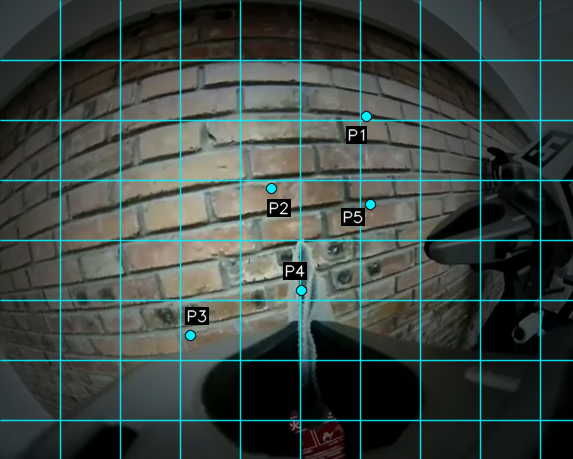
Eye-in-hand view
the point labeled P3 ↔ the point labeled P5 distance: 443 millimeters
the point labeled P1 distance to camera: 316 millimeters
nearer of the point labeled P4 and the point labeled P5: The point labeled P4
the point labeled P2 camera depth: 297 millimeters
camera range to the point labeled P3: 290 millimeters
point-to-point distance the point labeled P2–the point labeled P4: 222 millimeters
